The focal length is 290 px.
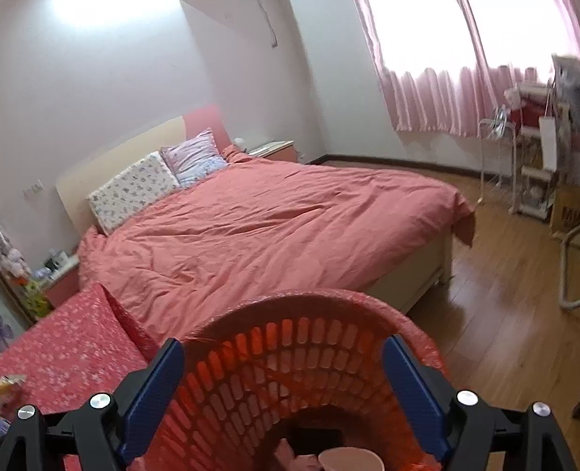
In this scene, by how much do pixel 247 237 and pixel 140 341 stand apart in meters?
0.574

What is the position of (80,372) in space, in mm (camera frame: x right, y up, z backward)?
(-259, -161, -256)

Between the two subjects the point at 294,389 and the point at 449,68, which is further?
the point at 449,68

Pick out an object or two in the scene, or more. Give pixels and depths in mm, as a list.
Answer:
- cup (351, 467): 248 mm

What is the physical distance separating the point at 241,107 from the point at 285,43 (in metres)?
0.906

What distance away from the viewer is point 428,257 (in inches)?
38.94

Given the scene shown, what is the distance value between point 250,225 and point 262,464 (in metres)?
0.874

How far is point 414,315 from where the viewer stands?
1030mm

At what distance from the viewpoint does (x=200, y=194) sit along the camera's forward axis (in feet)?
5.653

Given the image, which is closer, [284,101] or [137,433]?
[137,433]

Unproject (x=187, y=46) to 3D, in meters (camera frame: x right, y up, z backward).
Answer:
(-0.868, 1.662, -2.009)

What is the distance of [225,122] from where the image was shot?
2.402 meters

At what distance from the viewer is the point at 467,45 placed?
1.309 metres

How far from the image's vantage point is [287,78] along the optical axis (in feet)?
8.660

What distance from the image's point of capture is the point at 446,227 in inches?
35.13

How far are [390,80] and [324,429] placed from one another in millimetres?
2370

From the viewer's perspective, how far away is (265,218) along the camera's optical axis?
1.105m

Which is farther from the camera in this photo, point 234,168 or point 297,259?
point 234,168
